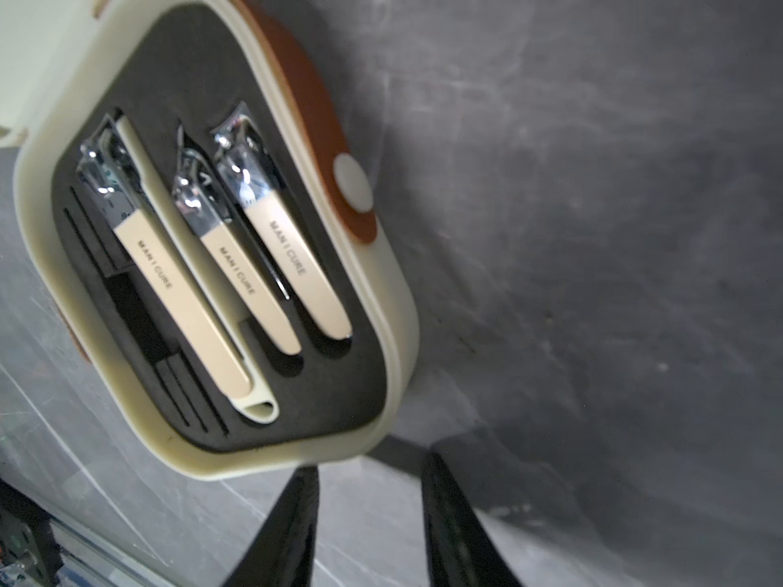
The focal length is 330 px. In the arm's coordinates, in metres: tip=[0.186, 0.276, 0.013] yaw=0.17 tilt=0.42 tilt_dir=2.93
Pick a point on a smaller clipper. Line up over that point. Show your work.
Smaller clipper: at (246, 169)
Spot straight below the gripper: (365, 457)
Error right in the image ≈ -0.021 m
Error up in the image ≈ 0.079 m
Image right, in the arm's axes = (cos(yaw), sin(yaw)) = (cos(0.17), sin(0.17)) = (0.986, 0.169)
Image up, in the arm's axes = (-sin(yaw), cos(yaw)) = (-0.169, 0.986)
Move = error right * image right + error up * image up = -0.021 * (0.986, 0.169) + 0.079 * (-0.169, 0.986) = (-0.034, 0.074) m
Goal = tip + move = (0.186, 0.276) + (-0.034, 0.074) = (0.152, 0.350) m
Length of the move = sqrt((-0.034)^2 + 0.074^2) = 0.081 m
Lined up to begin with (within 0.02 m)? 0.081 >= 0.02, so no
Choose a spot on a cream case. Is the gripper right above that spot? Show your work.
Cream case: at (21, 70)
Spot straight below the gripper: (365, 457)
Error right in the image ≈ -0.091 m
Error up in the image ≈ 0.102 m
Image right, in the arm's axes = (cos(yaw), sin(yaw)) = (cos(0.17), sin(0.17)) = (0.986, 0.169)
Image up, in the arm's axes = (-sin(yaw), cos(yaw)) = (-0.169, 0.986)
Move = error right * image right + error up * image up = -0.091 * (0.986, 0.169) + 0.102 * (-0.169, 0.986) = (-0.107, 0.085) m
Goal = tip + move = (0.186, 0.276) + (-0.107, 0.085) = (0.079, 0.361) m
Length of the move = sqrt((-0.107)^2 + 0.085^2) = 0.137 m
Lined up (within 0.02 m)? 0.137 >= 0.02, so no
